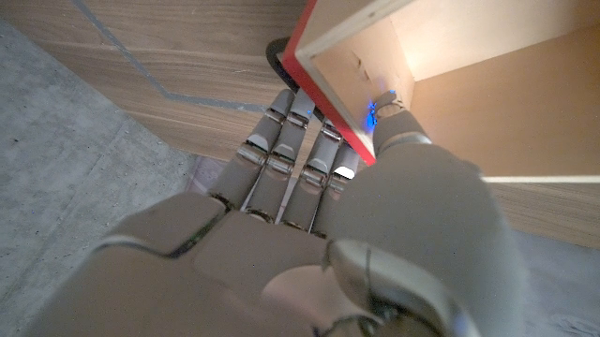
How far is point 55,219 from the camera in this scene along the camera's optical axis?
441 mm

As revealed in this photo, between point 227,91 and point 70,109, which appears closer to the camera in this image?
point 227,91

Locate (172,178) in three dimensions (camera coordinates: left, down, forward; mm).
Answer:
(438, 7, 693)

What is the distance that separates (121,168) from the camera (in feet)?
1.787

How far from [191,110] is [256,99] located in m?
0.178

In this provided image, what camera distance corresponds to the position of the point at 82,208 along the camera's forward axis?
48.1 cm

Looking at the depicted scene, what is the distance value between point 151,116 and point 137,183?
0.689 ft

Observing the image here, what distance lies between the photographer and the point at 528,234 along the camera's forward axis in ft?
1.376

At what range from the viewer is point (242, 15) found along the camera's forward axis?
20.6 cm

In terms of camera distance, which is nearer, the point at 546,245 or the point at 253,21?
the point at 253,21

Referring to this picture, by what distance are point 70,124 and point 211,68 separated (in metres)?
0.392

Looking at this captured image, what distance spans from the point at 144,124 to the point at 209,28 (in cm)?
45.9

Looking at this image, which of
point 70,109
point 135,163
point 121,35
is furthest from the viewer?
point 135,163

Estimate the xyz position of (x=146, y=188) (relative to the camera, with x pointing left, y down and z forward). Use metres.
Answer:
(0.466, 0.035, 0.619)

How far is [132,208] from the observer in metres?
0.590

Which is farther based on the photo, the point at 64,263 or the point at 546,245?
the point at 64,263

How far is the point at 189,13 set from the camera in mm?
223

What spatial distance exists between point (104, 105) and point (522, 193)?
0.833m

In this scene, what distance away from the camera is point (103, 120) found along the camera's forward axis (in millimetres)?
488

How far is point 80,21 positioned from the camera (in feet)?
0.933

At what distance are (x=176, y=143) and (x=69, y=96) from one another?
0.736ft

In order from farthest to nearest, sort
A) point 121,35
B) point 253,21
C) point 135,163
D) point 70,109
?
point 135,163, point 70,109, point 121,35, point 253,21

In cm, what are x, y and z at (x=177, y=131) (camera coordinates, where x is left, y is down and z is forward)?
(32.0, -10.4, 52.8)
